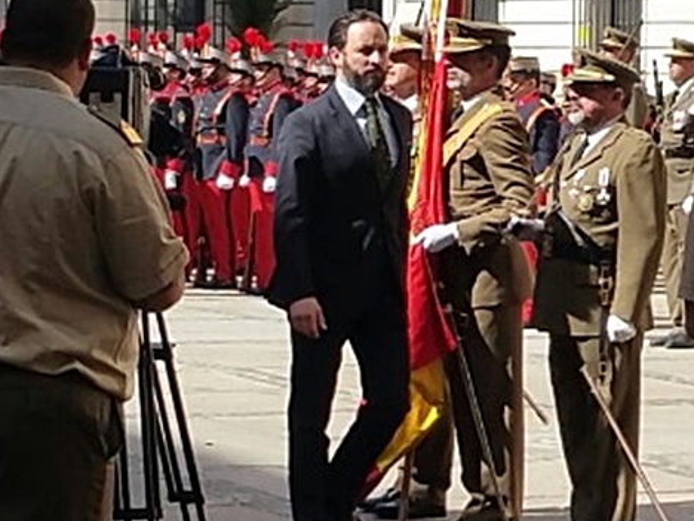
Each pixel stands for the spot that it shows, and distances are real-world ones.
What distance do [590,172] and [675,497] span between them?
2.28m

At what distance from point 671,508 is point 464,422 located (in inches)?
50.2

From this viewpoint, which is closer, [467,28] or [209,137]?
[467,28]

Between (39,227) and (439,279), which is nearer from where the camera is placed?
(39,227)

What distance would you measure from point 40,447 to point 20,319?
29 cm

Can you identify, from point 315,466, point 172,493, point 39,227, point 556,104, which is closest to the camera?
point 39,227

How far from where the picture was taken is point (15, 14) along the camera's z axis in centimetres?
687

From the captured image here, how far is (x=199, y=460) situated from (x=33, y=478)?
673 centimetres

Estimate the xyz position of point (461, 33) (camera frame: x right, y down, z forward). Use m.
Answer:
(0.45, -0.89, 11.46)

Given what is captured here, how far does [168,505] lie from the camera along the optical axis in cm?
1230

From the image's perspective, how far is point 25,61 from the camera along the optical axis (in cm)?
683

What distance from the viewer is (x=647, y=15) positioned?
121 ft

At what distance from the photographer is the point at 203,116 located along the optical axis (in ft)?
79.5

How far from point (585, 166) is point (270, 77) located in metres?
13.3

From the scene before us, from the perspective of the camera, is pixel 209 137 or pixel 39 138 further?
pixel 209 137

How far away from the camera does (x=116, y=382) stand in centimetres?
675

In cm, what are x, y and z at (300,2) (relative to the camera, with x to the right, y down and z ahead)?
(-73, -401, 4531)

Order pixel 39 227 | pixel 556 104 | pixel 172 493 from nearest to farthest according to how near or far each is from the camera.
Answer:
pixel 39 227
pixel 172 493
pixel 556 104

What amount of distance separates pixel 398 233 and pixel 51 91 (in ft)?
13.5

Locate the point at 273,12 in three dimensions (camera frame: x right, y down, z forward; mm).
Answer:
(-1124, -3792, 44695)

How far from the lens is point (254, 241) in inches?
922

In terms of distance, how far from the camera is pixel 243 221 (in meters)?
23.8

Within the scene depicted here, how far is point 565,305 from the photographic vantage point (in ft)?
36.0
